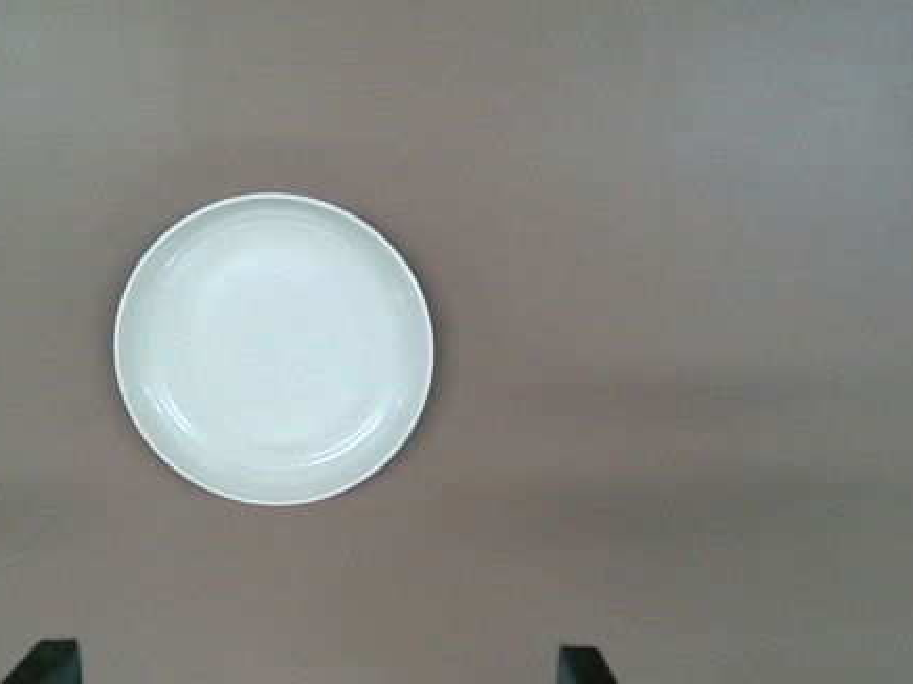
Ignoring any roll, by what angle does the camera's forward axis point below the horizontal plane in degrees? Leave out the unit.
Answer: 78
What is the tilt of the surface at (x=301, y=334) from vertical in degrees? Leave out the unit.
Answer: 89
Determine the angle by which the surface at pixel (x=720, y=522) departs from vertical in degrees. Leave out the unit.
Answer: 90
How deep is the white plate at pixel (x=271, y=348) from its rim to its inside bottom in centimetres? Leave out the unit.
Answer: 2
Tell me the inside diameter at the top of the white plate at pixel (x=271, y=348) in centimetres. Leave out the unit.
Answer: 19
